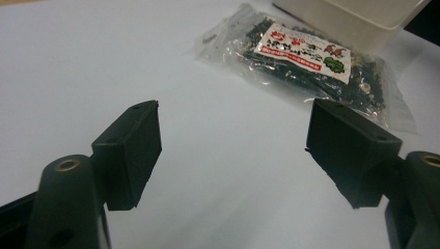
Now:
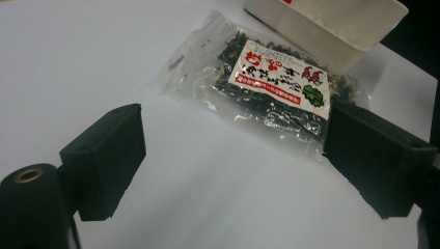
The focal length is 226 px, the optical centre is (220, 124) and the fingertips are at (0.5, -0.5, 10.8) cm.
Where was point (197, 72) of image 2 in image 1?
[227, 43]
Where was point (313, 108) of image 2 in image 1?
[333, 73]
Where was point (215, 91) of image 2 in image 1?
[241, 58]
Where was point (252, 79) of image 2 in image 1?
[276, 50]
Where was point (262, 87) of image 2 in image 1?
[284, 56]
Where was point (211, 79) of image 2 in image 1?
[239, 48]
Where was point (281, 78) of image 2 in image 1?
[303, 50]
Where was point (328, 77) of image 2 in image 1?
[351, 53]
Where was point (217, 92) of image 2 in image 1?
[243, 59]
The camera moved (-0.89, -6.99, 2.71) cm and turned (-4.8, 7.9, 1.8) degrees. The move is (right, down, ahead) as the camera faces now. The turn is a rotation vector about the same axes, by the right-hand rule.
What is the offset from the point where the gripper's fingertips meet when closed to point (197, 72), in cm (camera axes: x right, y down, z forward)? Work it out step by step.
In image 1: (227, 43)
Lens distortion: small
With the camera's turn undone = (227, 43) rotated by (4.8, -7.9, -1.8) degrees = (192, 21)
Disparity in y = 21 - 72 = -51 px
Pixels from centre = 21 - 124 = -103 px
Depth = (focal length * move down - pixels from centre * move ahead) / disparity = (226 * (-6.99) - (-103) * 2.71) / (-51) = (-1579.74 - (-279.13)) / (-51) = -1300.61 / (-51) = 25.5 cm
Right of the camera: about -2.5 cm
Down from the camera: about -6.0 cm
Offset = (right, down, depth) - fingertips = (-2.5, -6.0, 25.5) - (0.5, -0.5, 10.8) = (-3.0, -5.5, 14.7) cm
If I closed now, would that point be between the fingertips? no
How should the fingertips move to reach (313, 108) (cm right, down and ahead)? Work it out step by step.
In image 1: (333, 73)
Lens distortion: small
With the camera's turn undone = (333, 73) rotated by (4.8, -7.9, -1.8) degrees = (297, 53)
Disparity in y = 53 - 108 = -55 px
Pixels from centre = 53 - 124 = -71 px
Depth = (focal length * move down - pixels from centre * move ahead) / disparity = (226 * (-6.99) - (-71) * 2.71) / (-55) = (-1579.74 - (-192.41)) / (-55) = -1387.33 / (-55) = 25.2 cm
Right of the camera: about 10.6 cm
Down from the camera: about -1.8 cm
Offset = (right, down, depth) - fingertips = (10.6, -1.8, 25.2) - (0.5, -0.5, 10.8) = (10.1, -1.3, 14.4) cm
If I closed now, would that point be between the fingertips? no
